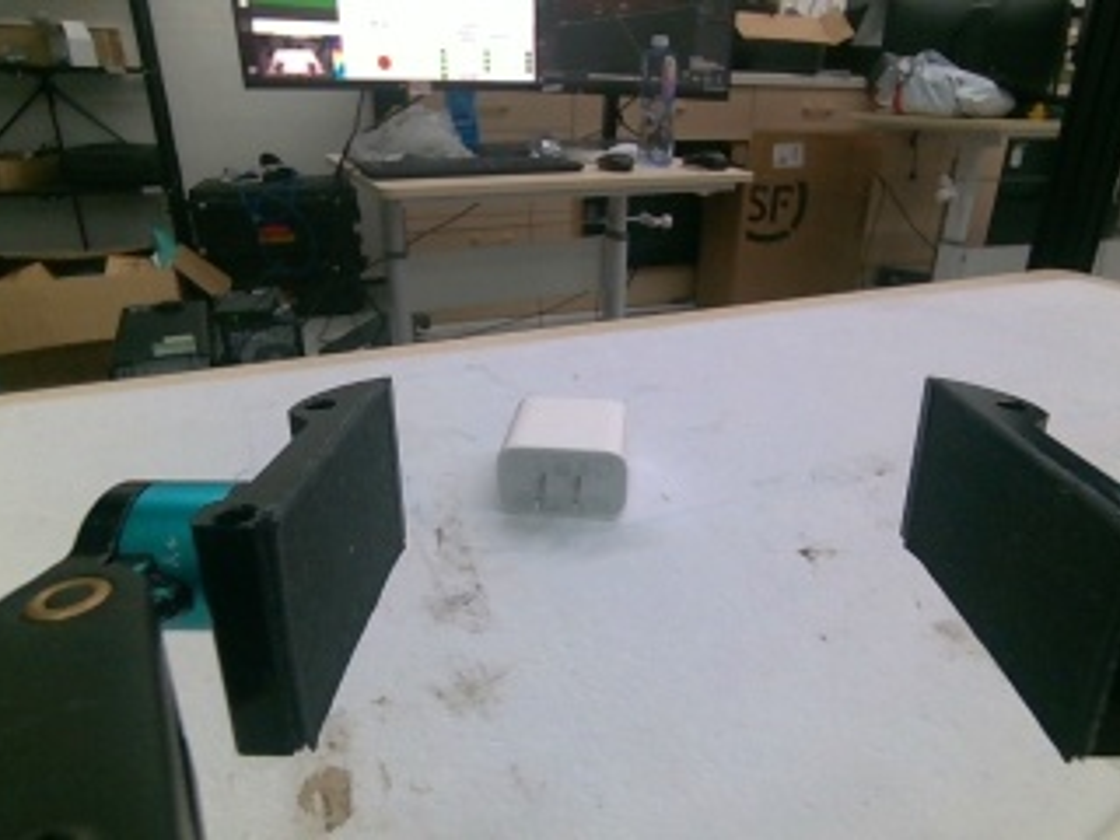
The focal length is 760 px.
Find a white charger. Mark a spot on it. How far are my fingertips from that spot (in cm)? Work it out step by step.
Where the fingertips would meet: at (658, 462), depth ≈ 11.2 cm
White charger: at (565, 456), depth ≈ 26.7 cm
Forward = object depth - fingertip depth = 26.7 - 11.2 = 15.5 cm
Right of the fingertips ≈ -1.8 cm
Down from the fingertips ≈ 0.7 cm
Straight-line distance = √(forward² + right² + down²) = √(15.5² + (-1.8)² + 0.7²) = 15.6 cm
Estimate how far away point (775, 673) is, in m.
0.206
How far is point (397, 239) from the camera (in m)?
1.729
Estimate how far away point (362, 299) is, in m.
2.682
